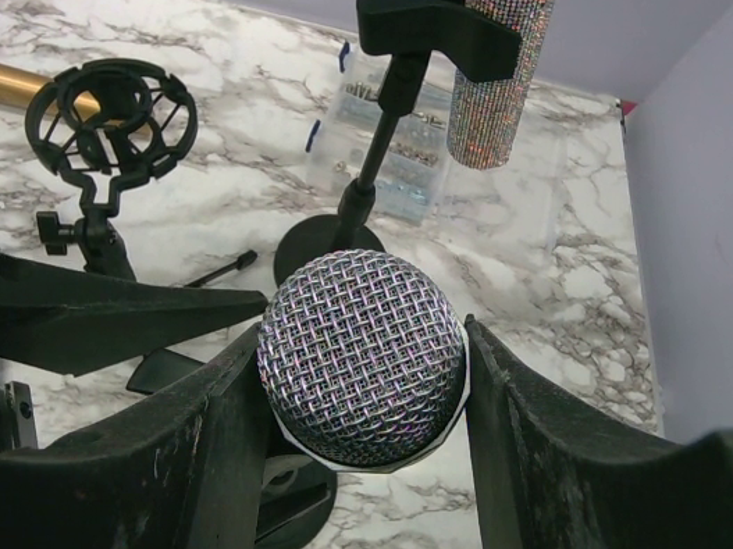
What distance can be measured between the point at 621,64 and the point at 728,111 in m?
0.156

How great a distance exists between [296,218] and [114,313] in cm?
38.4

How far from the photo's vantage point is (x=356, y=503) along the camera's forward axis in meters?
0.453

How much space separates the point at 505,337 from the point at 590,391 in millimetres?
101

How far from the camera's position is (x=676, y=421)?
56.0cm

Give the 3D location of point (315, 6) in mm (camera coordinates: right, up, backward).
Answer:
(-61, 319, -644)

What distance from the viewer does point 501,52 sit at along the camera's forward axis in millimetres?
242

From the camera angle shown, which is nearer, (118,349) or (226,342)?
(118,349)

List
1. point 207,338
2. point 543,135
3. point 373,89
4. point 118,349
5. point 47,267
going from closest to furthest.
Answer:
point 47,267 → point 118,349 → point 207,338 → point 373,89 → point 543,135

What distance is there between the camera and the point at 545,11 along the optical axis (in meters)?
0.230

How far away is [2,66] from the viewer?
50.6cm

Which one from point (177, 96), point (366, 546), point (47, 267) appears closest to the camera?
point (47, 267)

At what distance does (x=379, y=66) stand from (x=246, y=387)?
0.592m

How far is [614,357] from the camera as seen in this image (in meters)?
0.555

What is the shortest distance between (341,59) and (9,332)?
1.660 feet

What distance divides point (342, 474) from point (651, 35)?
0.604m

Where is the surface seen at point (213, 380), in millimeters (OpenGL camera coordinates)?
(-28, -19, -103)

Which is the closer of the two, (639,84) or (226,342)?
(226,342)

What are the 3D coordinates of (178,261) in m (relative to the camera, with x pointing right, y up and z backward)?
(-0.170, 0.012, -0.503)

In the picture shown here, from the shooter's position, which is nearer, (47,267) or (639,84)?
(47,267)

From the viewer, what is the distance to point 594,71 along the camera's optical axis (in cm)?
68.7

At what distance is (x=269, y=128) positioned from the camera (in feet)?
1.900

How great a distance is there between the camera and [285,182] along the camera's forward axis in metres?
0.557
